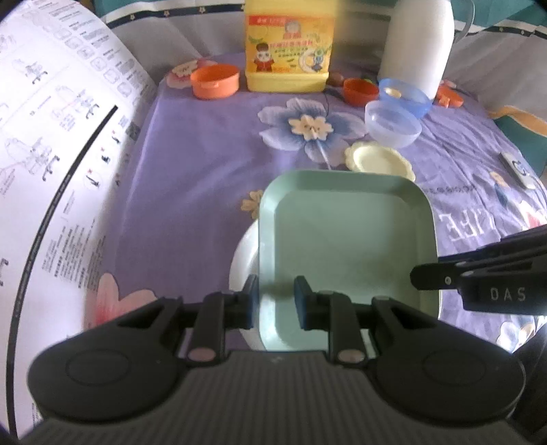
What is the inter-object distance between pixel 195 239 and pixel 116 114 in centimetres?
30.6

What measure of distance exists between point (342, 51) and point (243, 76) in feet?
0.85

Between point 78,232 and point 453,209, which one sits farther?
point 453,209

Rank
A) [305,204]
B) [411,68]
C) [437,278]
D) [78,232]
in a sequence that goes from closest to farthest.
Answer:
1. [437,278]
2. [305,204]
3. [78,232]
4. [411,68]

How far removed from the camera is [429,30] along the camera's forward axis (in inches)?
12.61

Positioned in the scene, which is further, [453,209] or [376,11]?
[376,11]

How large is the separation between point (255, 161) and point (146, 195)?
14.3cm

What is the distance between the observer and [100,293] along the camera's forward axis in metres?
0.21

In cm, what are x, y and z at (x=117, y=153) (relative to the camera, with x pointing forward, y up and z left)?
(33.4, 10.4, 24.9)

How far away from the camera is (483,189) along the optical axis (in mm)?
304

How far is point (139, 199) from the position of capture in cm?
27.6

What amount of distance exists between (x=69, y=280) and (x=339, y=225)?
28.5 cm

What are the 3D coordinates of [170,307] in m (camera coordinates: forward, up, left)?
(0.086, -0.033, 0.040)

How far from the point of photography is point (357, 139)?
1.140 ft

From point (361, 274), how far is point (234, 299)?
3.99 inches

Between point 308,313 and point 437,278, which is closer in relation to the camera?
point 308,313

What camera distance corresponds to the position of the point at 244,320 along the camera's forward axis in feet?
0.33

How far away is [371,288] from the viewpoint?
0.17 meters

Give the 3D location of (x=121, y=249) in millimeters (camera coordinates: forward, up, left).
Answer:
(238, -32, 167)

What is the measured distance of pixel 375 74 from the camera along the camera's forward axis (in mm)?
508

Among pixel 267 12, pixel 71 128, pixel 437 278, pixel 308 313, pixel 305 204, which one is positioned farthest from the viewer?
pixel 267 12

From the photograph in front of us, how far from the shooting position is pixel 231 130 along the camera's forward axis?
34.9cm

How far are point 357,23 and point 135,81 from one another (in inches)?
20.69
